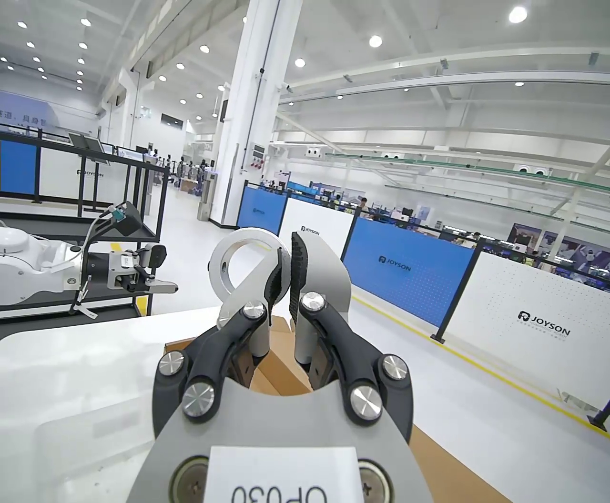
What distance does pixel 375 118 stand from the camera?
5.153 metres

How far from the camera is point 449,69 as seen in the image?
3340 mm

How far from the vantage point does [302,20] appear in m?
3.428

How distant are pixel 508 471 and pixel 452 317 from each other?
1.532m

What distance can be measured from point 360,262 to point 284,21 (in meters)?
3.421

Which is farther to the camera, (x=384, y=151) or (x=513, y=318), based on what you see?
(x=384, y=151)

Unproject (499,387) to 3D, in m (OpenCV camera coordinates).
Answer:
(1.836, 1.216, 1.843)

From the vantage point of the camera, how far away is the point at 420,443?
476 mm

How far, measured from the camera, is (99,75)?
17.961 feet

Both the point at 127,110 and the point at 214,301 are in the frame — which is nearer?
the point at 214,301

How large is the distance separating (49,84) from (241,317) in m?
8.390

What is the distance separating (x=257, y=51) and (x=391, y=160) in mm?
3601

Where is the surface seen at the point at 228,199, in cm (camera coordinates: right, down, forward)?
(-103.6, -79.3, 392.4)

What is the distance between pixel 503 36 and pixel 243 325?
4597mm

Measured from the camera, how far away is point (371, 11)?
2988 millimetres

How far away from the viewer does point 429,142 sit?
4712 mm

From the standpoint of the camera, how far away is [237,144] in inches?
137.25

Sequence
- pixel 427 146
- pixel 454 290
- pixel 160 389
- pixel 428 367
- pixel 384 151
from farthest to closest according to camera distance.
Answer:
pixel 384 151 → pixel 427 146 → pixel 454 290 → pixel 428 367 → pixel 160 389

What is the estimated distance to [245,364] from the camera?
3.26 inches

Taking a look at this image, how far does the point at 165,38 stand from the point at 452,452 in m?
7.060

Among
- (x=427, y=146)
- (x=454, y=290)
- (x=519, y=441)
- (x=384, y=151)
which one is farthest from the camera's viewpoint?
(x=384, y=151)

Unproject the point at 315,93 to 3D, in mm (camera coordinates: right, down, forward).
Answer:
(560, -3348, 4914)

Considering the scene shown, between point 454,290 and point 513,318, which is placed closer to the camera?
point 513,318
